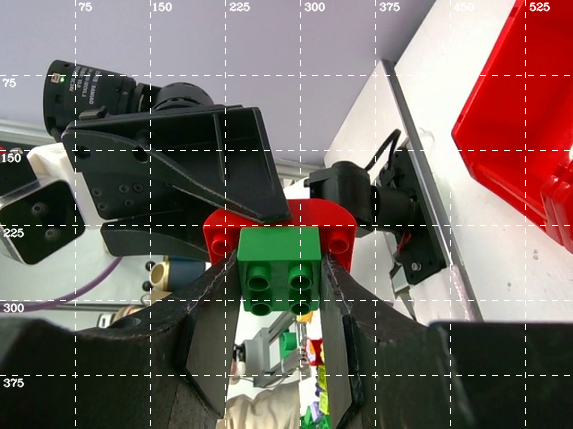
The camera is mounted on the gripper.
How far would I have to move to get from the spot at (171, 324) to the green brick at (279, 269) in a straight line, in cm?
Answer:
6.4 cm.
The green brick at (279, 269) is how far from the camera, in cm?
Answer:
13.1 cm.
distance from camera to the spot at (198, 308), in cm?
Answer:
8.3 cm.
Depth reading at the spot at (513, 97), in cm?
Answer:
30.9 cm.
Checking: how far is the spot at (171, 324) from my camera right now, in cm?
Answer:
7.0 cm.
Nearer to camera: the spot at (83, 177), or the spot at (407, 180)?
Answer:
The spot at (83, 177).
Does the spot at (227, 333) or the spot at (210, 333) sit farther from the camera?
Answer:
The spot at (227, 333).
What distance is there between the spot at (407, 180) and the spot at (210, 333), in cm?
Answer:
46.0 cm.
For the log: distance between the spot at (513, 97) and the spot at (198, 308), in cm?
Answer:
33.8 cm.
